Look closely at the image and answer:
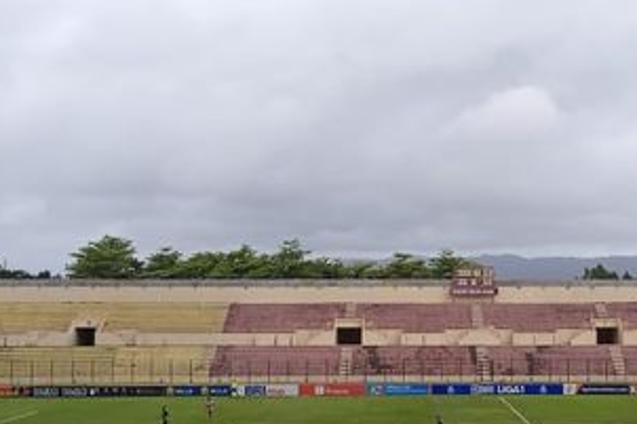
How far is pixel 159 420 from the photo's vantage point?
2482 inches

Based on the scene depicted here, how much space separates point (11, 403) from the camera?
75.4 m

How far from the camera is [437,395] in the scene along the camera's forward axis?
257 feet

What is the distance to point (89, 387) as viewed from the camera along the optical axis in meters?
81.4

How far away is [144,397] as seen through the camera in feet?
261

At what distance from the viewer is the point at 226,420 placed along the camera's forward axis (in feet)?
206
